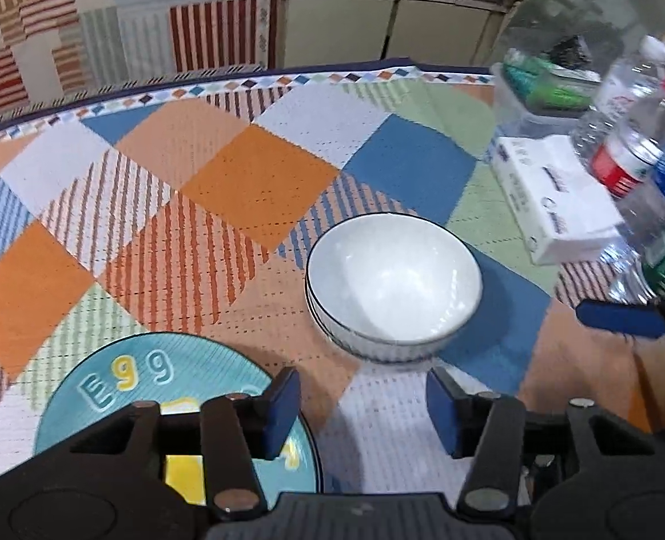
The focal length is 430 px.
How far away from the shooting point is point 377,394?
1.045 feet

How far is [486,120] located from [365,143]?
0.578 feet

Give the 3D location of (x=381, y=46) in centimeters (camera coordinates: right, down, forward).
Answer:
(14.8, -71.5, 122.3)

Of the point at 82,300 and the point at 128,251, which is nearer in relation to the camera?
the point at 82,300

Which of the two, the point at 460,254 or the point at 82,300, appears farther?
the point at 82,300

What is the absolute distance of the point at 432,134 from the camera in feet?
1.564

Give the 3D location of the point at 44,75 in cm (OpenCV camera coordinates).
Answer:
(-88.7, -59.4, 98.3)

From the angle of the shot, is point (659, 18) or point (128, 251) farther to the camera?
point (659, 18)

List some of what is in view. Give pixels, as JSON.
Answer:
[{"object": "clear box", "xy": [542, 90]}]

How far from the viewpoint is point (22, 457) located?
0.846ft

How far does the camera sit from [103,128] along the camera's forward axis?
44.8 centimetres

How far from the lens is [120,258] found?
0.362m

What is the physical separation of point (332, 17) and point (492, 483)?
1304 millimetres

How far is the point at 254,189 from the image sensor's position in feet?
1.357

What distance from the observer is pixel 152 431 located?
0.077 metres

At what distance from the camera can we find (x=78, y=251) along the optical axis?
14.22 inches

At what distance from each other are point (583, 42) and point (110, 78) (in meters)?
1.235

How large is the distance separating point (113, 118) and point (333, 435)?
0.444 meters
